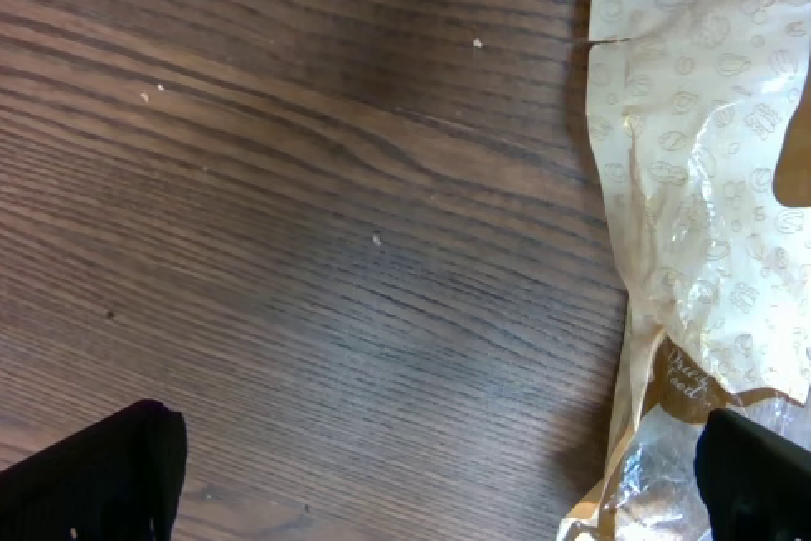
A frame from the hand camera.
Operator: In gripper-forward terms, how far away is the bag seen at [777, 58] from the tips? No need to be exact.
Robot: about 5cm
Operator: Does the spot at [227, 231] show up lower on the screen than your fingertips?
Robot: no
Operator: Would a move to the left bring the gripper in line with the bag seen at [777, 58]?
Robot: no
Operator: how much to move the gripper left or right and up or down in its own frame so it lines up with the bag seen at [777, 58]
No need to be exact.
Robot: 7cm to the right / 6cm up
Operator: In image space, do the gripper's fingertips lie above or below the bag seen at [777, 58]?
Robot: below
